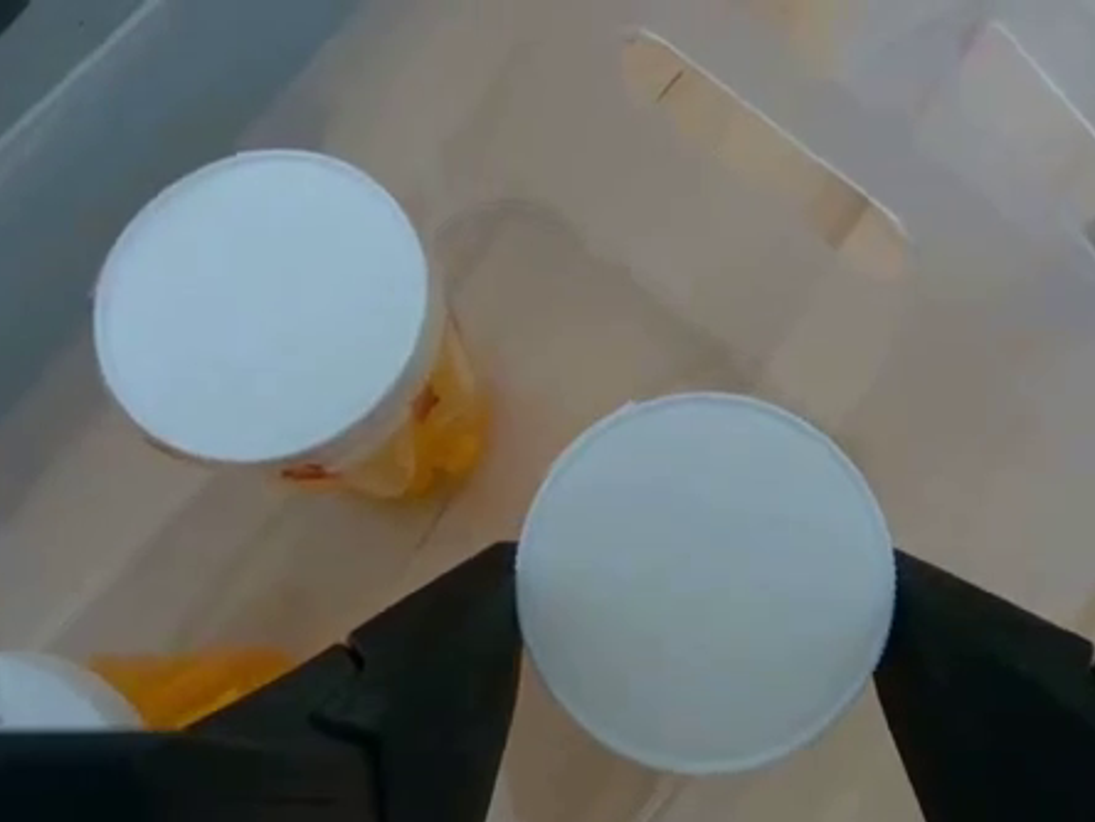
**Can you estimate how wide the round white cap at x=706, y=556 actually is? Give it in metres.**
0.042

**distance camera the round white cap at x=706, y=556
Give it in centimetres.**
8.9

